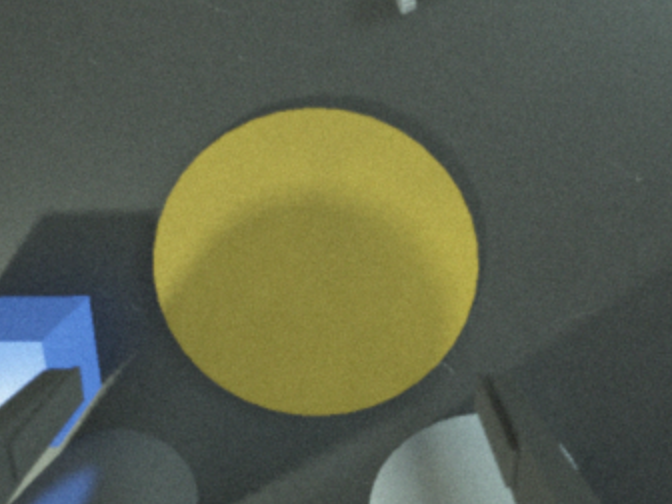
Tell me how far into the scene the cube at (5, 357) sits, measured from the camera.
151 mm
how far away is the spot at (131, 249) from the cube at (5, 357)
44 mm
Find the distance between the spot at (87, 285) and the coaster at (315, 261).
70 mm
